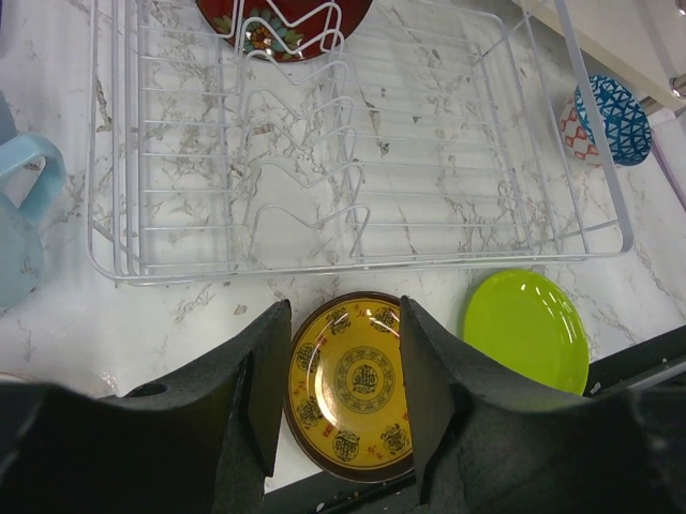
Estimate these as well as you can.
Prompt: Tell me, which is farther from the gripper's fingertips: the lime green plate located at [522, 321] or the light-blue mug?
A. the light-blue mug
B. the lime green plate
Response: B

Prompt: What direction should the gripper shift laterally to get closer to the rack located at [403, 149]?
A. right
B. left
Response: A

Prompt: With the camera as the reference point, is the rack located at [403, 149] farther or closer than the light-blue mug?
A. farther
B. closer
Response: A

